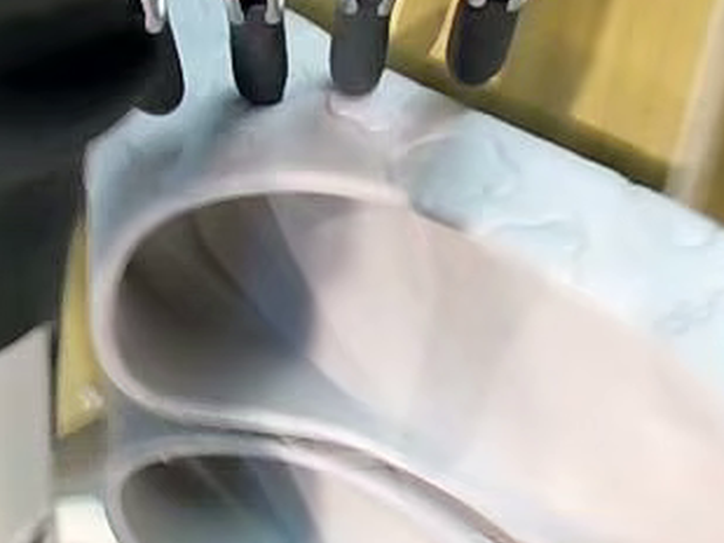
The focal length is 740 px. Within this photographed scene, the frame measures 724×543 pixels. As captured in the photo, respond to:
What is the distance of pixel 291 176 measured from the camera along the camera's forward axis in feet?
0.467

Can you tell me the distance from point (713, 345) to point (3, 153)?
11.1 centimetres

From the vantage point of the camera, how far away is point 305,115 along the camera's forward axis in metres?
0.148

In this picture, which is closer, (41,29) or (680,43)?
(41,29)

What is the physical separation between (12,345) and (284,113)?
8.7 cm

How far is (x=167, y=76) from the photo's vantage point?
0.448ft

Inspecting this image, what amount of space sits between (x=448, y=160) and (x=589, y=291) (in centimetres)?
3.3

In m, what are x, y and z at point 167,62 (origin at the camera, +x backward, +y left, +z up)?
(-0.133, 0.036, 0.040)

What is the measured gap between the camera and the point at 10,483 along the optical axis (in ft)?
0.290

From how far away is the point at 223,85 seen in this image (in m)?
0.155

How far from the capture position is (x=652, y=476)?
14.9 centimetres

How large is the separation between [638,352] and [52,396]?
4.01 inches

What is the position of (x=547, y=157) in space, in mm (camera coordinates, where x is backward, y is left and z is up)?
(-138, -32, 20)

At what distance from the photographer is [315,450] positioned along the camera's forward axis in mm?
182

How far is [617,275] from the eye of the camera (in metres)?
0.127

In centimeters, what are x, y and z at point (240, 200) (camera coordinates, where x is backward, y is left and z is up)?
(-18.0, 3.0, 1.8)

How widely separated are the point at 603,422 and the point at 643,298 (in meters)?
0.036

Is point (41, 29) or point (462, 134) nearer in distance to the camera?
point (41, 29)

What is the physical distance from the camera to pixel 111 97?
0.061 m

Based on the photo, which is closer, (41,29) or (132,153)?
(41,29)

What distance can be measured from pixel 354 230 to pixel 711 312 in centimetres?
7.0
